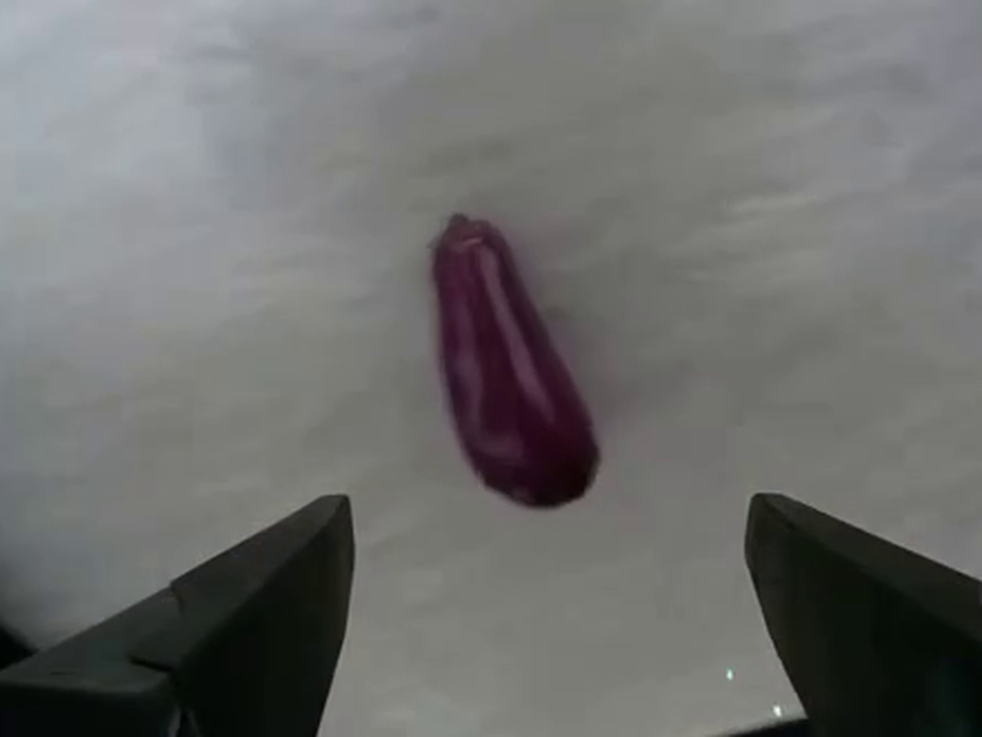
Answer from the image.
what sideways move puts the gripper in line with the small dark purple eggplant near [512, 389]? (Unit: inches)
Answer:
Left by 0.2 inches.
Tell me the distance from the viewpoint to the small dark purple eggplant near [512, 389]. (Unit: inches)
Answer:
Roughly 5.0 inches.
